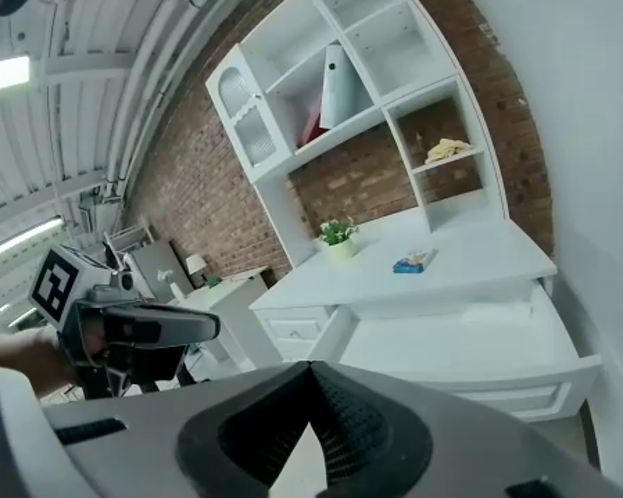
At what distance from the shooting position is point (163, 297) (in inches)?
87.52

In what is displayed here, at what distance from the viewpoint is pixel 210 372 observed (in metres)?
1.788

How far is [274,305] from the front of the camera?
31.52 inches

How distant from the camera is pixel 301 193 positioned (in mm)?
1311

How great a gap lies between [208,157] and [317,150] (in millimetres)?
1140

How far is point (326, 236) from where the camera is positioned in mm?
959

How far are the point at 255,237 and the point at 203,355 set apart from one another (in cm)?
166.7

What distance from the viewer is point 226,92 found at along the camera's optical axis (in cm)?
91.8

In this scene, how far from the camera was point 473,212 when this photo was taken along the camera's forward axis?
0.729 meters

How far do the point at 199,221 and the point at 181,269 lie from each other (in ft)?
3.150

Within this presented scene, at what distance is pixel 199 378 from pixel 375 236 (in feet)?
7.044

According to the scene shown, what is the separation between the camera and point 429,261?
571 mm

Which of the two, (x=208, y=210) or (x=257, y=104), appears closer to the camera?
(x=257, y=104)

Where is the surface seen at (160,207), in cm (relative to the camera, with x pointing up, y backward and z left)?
(56.0, -236.2, 195.3)

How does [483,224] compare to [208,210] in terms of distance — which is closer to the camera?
[483,224]

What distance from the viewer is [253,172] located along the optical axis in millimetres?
1017

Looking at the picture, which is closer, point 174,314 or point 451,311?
point 174,314

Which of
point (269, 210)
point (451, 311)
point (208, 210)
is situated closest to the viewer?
point (451, 311)

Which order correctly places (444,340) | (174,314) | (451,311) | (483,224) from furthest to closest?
(483,224) → (451,311) → (444,340) → (174,314)

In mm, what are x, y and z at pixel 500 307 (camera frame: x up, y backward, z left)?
(-141, -409, -477)

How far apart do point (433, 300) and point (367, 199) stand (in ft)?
2.412

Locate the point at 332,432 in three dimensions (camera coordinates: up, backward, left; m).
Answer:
(-0.085, -0.077, -0.010)

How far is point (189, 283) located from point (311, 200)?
220.2 centimetres
